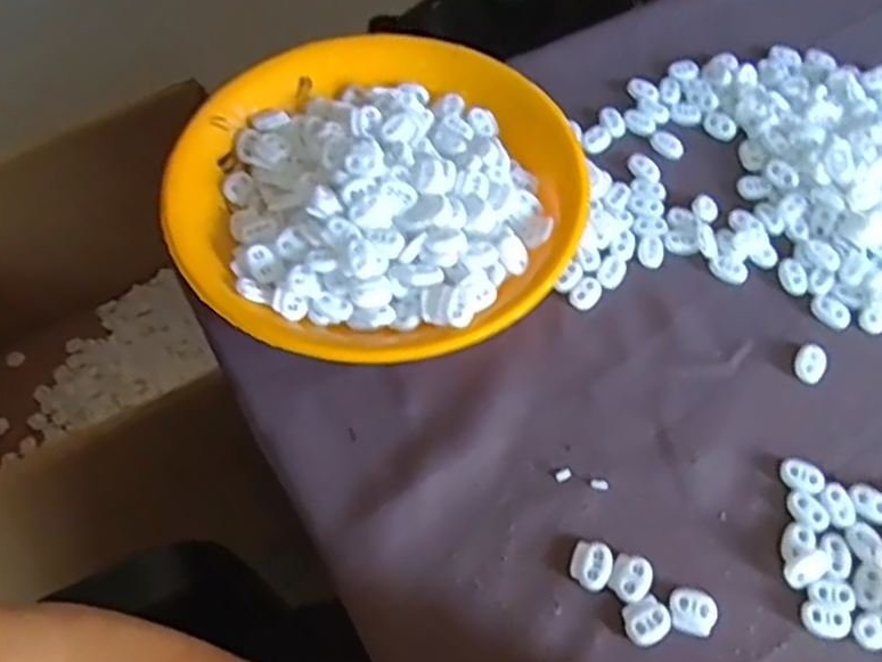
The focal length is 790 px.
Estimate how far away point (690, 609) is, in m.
0.378
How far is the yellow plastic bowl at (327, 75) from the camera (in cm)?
48.2
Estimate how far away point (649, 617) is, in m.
0.375
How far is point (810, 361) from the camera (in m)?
0.453
